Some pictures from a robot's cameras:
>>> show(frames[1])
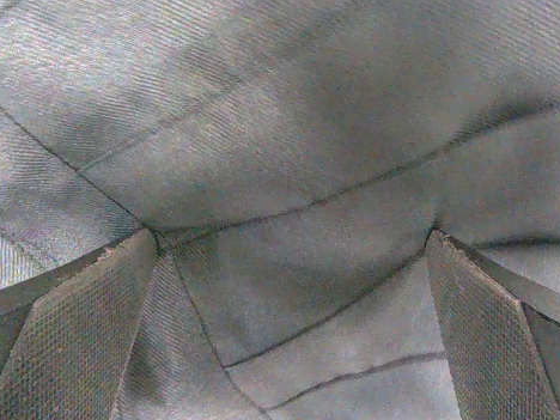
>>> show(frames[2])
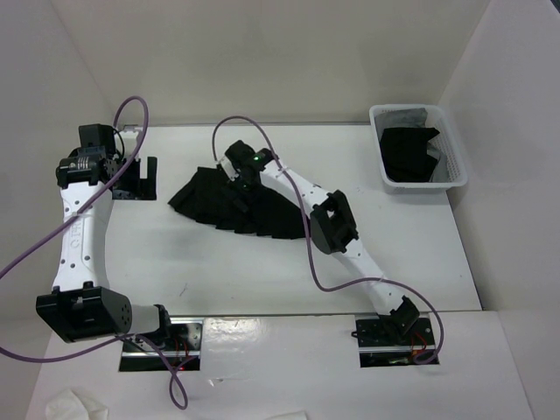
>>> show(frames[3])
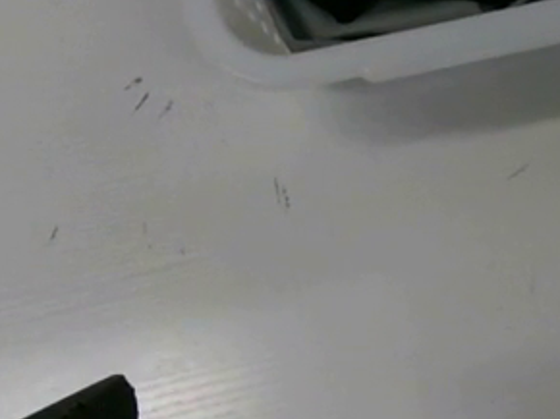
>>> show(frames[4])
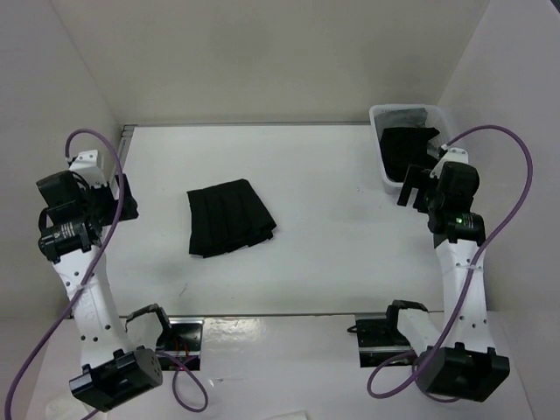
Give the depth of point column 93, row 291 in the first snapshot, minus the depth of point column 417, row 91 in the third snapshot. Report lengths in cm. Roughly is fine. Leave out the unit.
-28
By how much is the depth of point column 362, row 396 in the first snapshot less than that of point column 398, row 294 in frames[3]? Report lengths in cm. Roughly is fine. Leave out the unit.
20
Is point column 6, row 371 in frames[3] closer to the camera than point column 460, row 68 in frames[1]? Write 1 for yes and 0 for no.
0
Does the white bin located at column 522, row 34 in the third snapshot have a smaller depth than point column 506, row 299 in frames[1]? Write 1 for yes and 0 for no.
0
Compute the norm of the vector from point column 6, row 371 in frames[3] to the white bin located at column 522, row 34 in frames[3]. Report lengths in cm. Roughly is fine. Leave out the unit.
29
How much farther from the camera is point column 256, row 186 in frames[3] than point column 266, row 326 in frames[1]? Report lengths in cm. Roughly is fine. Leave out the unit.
23
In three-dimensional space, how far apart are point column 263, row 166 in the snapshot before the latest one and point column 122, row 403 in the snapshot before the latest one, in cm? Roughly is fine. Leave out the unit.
26
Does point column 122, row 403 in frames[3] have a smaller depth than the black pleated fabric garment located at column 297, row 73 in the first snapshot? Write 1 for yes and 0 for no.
0
